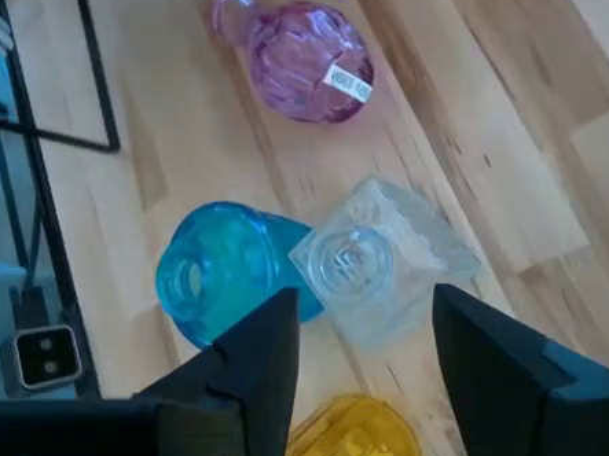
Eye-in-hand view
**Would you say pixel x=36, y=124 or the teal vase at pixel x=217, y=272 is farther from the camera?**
pixel x=36, y=124

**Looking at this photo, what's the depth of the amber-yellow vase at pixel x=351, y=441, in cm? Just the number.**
20.2

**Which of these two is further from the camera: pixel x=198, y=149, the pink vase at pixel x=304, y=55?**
pixel x=198, y=149

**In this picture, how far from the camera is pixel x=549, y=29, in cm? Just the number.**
20.9

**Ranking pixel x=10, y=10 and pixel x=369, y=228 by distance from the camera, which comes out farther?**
pixel x=10, y=10

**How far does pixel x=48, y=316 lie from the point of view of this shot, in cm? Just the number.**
37.7

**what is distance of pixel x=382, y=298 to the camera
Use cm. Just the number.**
16.9

